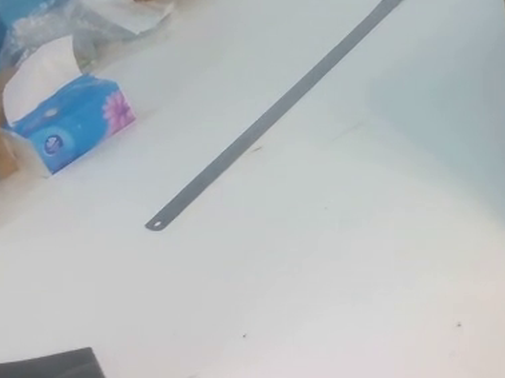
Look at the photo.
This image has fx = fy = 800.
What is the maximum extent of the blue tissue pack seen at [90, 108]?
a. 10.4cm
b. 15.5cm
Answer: b. 15.5cm
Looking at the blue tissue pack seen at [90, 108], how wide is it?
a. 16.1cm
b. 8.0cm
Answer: b. 8.0cm
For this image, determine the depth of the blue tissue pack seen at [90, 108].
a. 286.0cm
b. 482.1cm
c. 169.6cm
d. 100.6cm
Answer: d. 100.6cm
